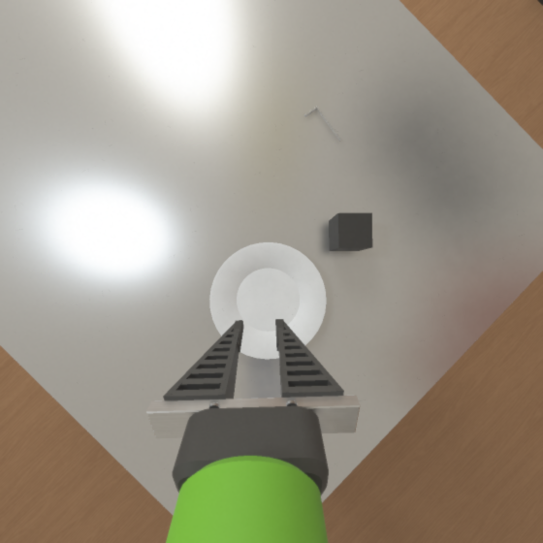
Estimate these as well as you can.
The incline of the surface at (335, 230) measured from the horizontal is 88°.
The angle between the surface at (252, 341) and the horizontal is 15°.
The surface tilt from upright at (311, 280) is 76°.
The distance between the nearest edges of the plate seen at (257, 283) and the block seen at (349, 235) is 31 millimeters.
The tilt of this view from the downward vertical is 2°.
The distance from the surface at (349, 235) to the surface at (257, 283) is 132 millimeters.
